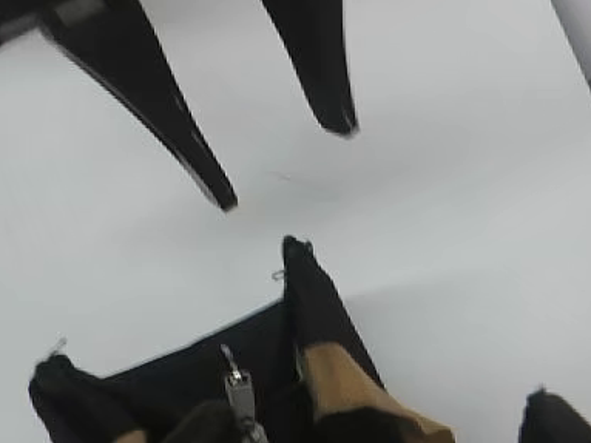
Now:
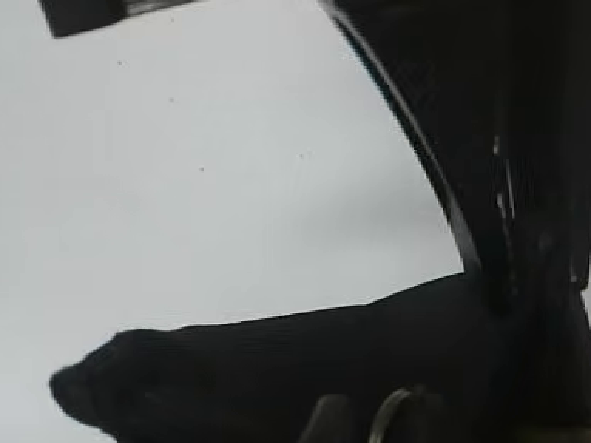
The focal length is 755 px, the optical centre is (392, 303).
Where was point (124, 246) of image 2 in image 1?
[10, 323]
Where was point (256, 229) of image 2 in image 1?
[120, 293]
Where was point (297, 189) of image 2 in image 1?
[148, 258]
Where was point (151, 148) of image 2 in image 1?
[22, 243]
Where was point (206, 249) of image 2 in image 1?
[80, 315]
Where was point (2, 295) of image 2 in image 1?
out of view
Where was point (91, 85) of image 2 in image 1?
out of view
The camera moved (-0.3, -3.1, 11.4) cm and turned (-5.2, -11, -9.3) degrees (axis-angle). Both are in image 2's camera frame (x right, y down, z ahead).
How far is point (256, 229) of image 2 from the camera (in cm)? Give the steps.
In image 1: (120, 293)
Lens distortion: small
Corrected for the turn = (120, 293) rotated by (5.2, 11, 9.3) degrees = (283, 196)
Disparity in y = 196 - 229 = -33 px
Pixels from centre = 196 - 303 = -107 px
Depth = (focal length * move down - pixels from centre * move ahead) / disparity = (755 * (-3.1) - (-107) * 11.4) / (-33) = (-2340.5 - (-1219.8)) / (-33) = -1120.7 / (-33) = 34.0 cm
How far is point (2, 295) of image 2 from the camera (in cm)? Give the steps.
In image 1: out of view, so can't triangulate
Estimated depth ~ 34.2 cm
